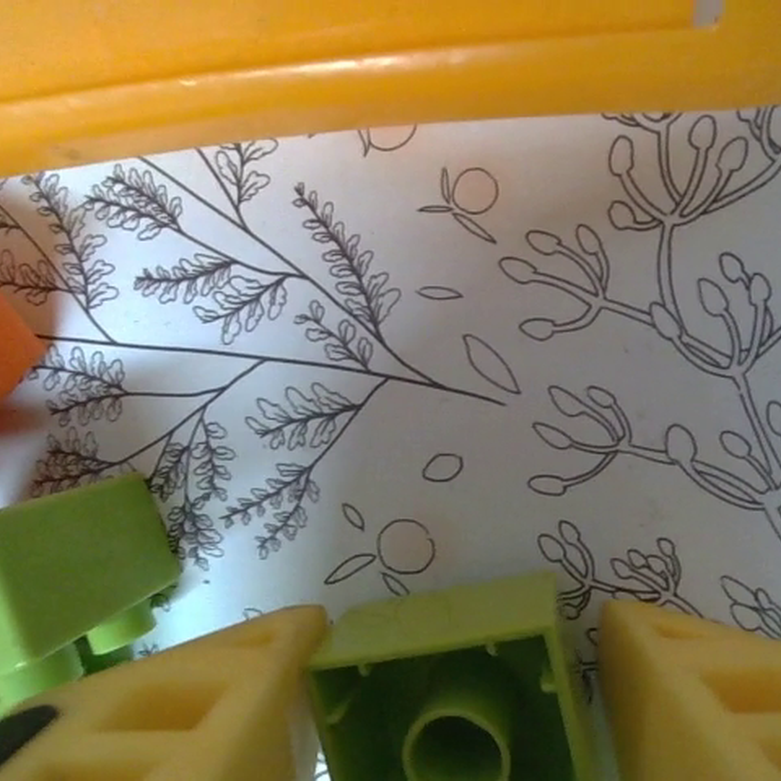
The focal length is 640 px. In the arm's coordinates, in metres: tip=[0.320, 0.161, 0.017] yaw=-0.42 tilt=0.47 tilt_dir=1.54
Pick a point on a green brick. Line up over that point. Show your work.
Green brick: pixel (443, 684)
Spot straight below the gripper: (465, 632)
Offset right in the image ≈ -0.002 m
Offset up in the image ≈ -0.004 m
Image right, in the arm's axes = (cos(yaw), sin(yaw)) = (cos(-0.42), sin(-0.42)) = (0.913, -0.408)
Image up, in the arm's axes = (-sin(yaw), cos(yaw)) = (0.408, 0.913)
Move = offset right · image right + offset up · image up = -0.002 · (0.913, -0.408) + (-0.004) · (0.408, 0.913) = (-0.003, -0.003) m
Target = tip + move = (0.320, 0.161) + (-0.003, -0.003) = (0.317, 0.158) m
Length of the move = √((-0.003)² + (-0.003)²) = 0.004 m
Already lined up (within 0.02 m)? 0.004 < 0.02, so yes
